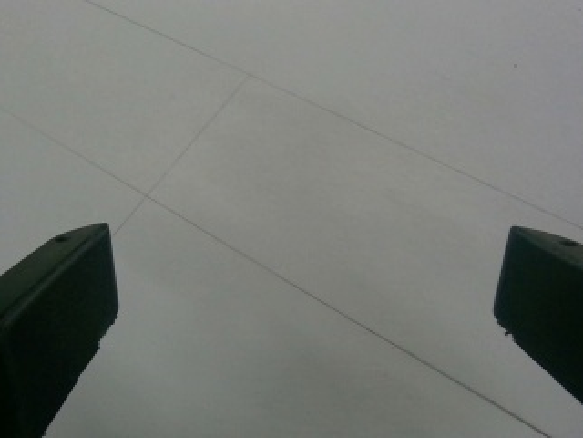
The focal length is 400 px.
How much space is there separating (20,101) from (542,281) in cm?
25.8

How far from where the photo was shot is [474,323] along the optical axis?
172mm

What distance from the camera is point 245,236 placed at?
186 mm

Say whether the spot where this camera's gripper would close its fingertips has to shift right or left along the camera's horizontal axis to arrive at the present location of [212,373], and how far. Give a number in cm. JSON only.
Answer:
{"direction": "left", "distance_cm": 3.4}

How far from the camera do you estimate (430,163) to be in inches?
8.05

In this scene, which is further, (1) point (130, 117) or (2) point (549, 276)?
(1) point (130, 117)

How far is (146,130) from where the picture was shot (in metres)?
0.209

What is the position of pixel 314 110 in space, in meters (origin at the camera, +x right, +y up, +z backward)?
(0.012, 0.059, -0.217)

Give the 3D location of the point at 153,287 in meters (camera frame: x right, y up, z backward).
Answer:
(-0.062, -0.031, -0.174)

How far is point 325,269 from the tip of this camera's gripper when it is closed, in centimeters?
7.1

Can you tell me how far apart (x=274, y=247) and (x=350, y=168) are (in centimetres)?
5.7

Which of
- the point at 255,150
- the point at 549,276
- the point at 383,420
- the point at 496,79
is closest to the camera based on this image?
the point at 549,276

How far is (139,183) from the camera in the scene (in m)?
0.196

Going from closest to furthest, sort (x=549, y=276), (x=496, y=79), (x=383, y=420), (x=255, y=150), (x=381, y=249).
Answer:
(x=549, y=276) < (x=383, y=420) < (x=381, y=249) < (x=255, y=150) < (x=496, y=79)

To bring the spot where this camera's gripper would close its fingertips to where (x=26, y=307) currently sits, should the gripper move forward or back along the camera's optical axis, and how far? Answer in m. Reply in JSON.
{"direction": "back", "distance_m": 0.055}

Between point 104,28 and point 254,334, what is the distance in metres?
0.210

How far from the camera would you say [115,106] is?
215 millimetres

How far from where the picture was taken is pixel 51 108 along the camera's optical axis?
21.4cm

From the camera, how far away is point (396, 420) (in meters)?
0.156

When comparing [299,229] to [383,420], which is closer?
[383,420]

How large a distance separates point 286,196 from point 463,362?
0.344 ft

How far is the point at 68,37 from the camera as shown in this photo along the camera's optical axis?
23.7 cm

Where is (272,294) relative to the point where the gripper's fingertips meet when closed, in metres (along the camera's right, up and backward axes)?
(-0.010, -0.027, -0.062)

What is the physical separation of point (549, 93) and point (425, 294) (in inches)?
5.51

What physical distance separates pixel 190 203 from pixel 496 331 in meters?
0.148

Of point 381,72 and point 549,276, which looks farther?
point 381,72

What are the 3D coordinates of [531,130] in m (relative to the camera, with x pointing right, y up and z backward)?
(0.125, 0.046, -0.214)
